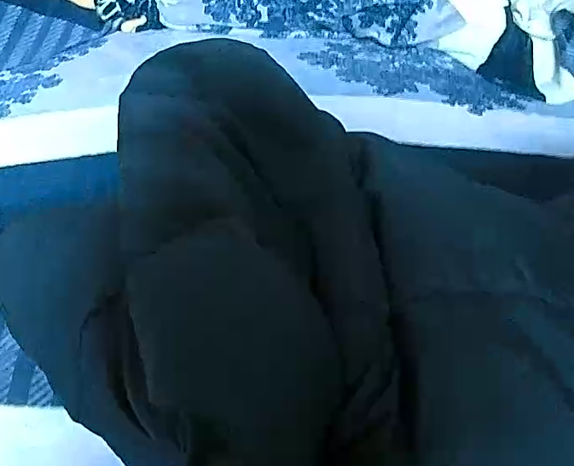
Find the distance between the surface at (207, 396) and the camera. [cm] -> 9.2 centimeters
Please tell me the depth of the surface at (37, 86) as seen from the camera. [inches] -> 22.5 inches
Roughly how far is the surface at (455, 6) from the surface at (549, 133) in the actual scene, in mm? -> 201 millimeters
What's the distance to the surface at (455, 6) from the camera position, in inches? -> 24.3 inches
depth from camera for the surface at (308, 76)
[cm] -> 59.5 centimeters
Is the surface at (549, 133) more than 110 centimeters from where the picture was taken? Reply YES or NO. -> NO
